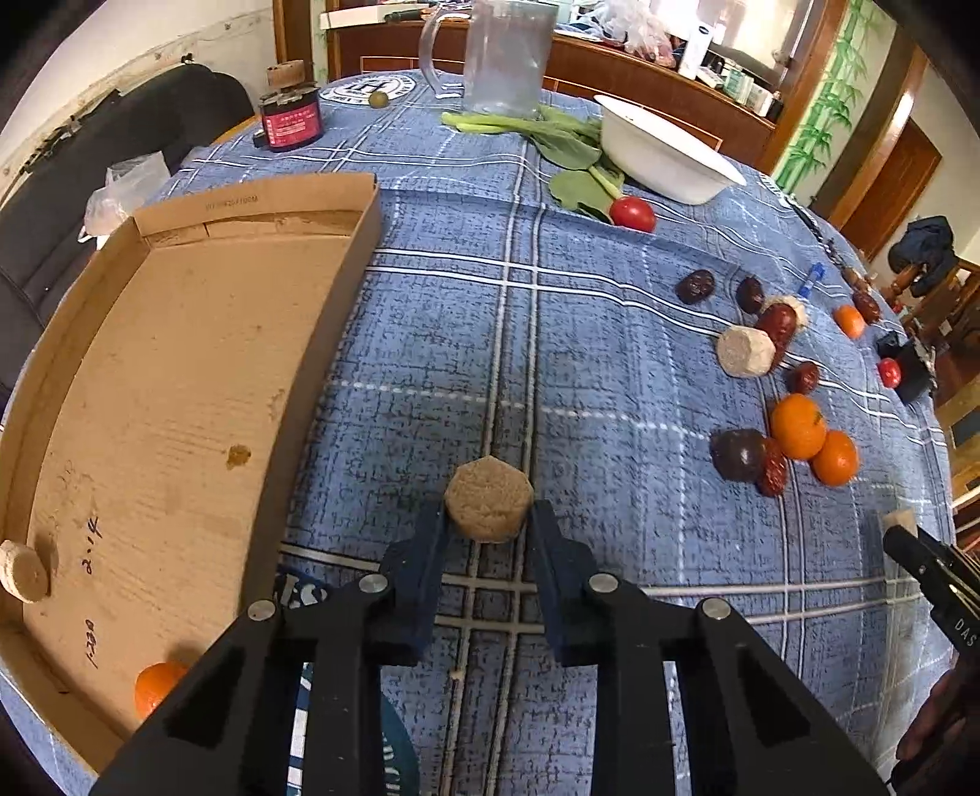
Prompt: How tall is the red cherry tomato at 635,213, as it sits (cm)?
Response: 2.3 centimetres

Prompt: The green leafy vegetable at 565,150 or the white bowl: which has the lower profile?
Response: the green leafy vegetable

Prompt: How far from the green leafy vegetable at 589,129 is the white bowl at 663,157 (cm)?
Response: 10.6 centimetres

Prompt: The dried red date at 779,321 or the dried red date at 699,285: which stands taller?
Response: the dried red date at 779,321

